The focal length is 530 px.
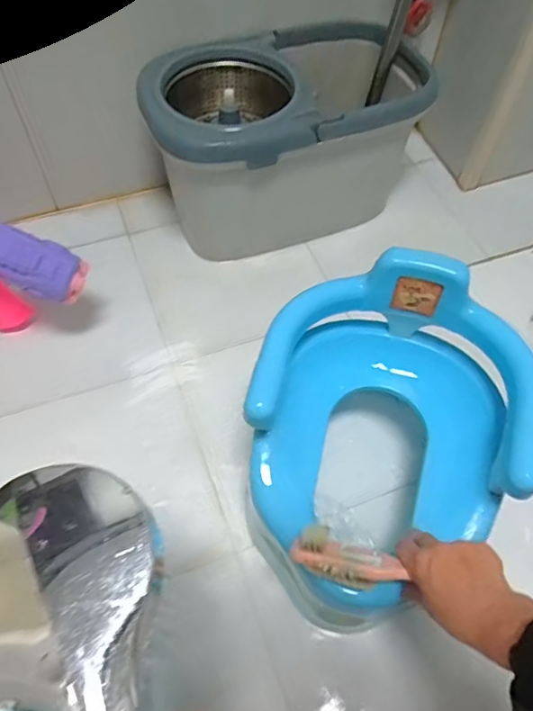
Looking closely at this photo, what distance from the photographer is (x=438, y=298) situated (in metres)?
0.580

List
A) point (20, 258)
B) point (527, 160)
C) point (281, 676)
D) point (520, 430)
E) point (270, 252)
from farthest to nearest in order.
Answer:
point (527, 160), point (270, 252), point (20, 258), point (281, 676), point (520, 430)

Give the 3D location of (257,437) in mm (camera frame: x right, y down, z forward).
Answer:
(-11, 92, 589)

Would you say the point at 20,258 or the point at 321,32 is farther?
the point at 321,32

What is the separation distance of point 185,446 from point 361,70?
687mm

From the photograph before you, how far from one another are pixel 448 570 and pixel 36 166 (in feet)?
2.818

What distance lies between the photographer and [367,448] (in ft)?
2.418

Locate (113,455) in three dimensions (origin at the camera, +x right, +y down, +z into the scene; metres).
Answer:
(-0.214, 0.141, 0.741)

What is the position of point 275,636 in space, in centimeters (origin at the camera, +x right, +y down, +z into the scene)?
(1.1, 33.1, 62.1)

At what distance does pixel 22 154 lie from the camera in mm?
867

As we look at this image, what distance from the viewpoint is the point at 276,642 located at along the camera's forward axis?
61.8 centimetres

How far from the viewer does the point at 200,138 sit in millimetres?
712

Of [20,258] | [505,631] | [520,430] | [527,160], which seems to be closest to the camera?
[505,631]

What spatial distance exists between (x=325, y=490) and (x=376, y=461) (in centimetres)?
8.5

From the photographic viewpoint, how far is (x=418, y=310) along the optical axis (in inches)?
23.77

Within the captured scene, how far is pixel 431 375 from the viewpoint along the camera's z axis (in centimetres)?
62.9

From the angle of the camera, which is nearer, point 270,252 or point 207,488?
point 207,488

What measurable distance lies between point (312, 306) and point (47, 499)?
1.097 feet

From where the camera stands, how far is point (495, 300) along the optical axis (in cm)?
104.1

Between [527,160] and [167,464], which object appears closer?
[167,464]

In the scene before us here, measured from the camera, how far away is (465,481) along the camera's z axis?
576 mm

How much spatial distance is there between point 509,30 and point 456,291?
56.8 cm

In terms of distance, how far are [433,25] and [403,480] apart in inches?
32.08
